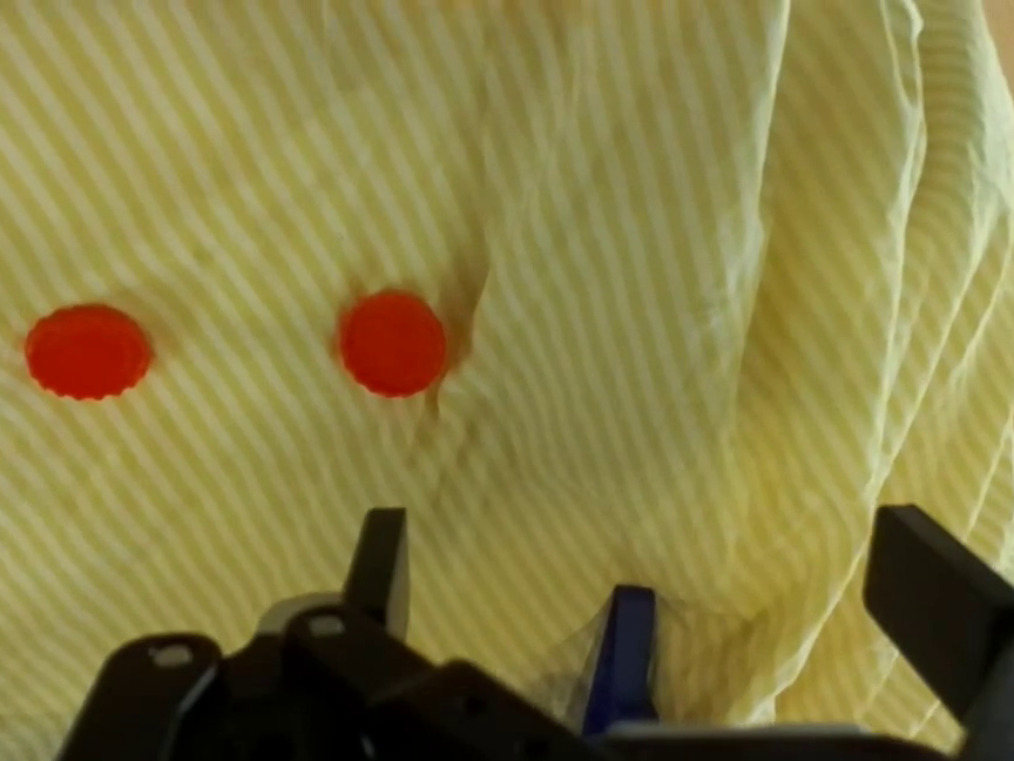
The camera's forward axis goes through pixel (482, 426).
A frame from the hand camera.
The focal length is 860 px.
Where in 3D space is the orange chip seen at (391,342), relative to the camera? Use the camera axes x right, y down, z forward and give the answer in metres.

(-0.026, -0.025, 0.249)

